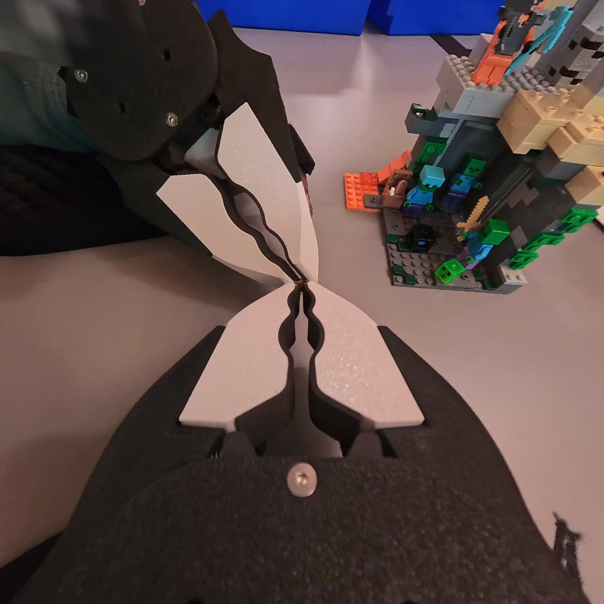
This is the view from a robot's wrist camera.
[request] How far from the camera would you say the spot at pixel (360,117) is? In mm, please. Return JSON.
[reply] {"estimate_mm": 315}
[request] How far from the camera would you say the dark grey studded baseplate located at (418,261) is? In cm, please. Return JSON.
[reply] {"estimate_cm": 20.6}
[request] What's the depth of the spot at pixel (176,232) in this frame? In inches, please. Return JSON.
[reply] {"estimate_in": 5.3}
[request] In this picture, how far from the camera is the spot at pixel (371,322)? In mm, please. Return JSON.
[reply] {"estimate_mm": 97}
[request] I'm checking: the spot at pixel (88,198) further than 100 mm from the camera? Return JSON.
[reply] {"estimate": true}
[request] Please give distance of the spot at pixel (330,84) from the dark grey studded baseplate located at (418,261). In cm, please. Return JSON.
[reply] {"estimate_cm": 30.6}
